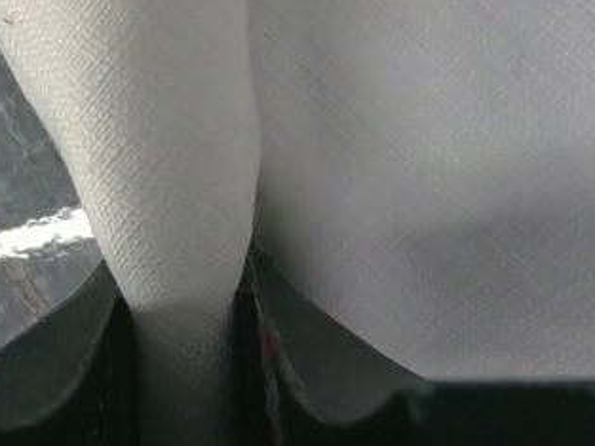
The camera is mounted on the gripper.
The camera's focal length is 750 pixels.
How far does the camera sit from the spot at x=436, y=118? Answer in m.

0.127 m

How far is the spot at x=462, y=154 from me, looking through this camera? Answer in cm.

12.8 cm

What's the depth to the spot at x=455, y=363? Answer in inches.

5.7 in

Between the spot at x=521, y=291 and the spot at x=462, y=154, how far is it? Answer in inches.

1.0 in

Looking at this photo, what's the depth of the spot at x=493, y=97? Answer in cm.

12.2 cm

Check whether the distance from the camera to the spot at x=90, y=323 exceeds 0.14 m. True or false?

false

